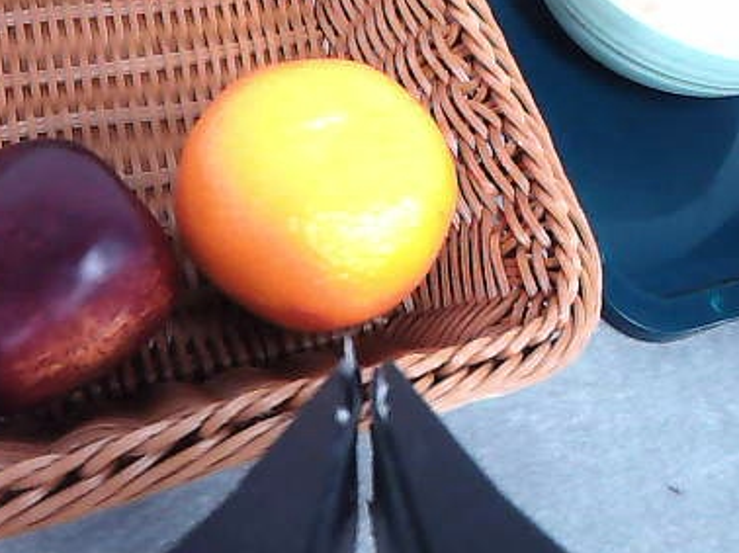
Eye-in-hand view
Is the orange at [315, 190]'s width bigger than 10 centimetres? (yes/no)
No.
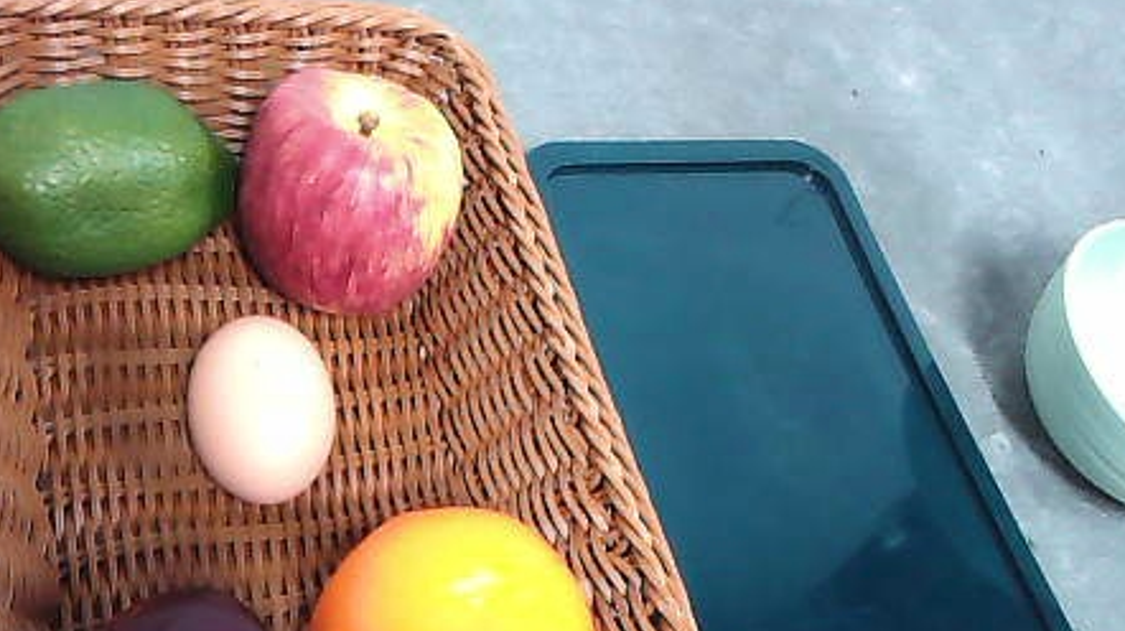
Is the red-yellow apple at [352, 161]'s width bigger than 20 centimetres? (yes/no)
No.
